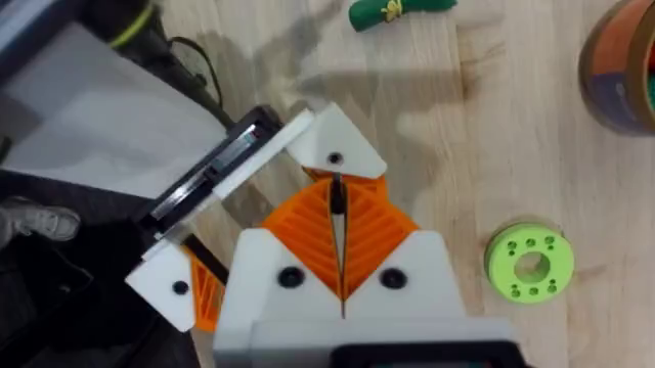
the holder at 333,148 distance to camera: 0.222 metres
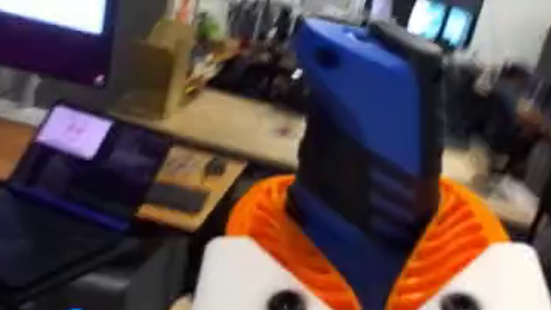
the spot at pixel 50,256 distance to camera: 1.000 metres
